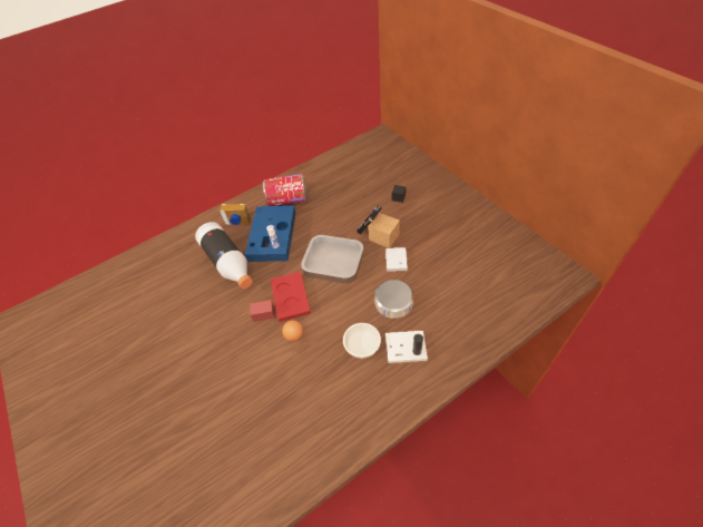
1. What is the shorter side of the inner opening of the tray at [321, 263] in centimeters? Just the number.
10.4
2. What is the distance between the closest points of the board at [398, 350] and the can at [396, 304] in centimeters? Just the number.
3.7
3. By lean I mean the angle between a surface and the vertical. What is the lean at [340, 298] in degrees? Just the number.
90
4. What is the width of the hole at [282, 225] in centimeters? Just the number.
3.2
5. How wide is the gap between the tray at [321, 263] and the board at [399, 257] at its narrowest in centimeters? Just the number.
5.5
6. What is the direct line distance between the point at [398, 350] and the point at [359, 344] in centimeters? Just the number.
8.3
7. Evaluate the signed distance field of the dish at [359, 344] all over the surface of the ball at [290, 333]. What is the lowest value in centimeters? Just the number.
9.0
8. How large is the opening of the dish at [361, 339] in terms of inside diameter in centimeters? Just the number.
7.2
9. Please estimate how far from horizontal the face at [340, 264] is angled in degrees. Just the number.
0
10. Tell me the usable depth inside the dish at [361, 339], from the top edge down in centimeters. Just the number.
1.9
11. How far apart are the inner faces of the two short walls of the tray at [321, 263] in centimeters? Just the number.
12.2
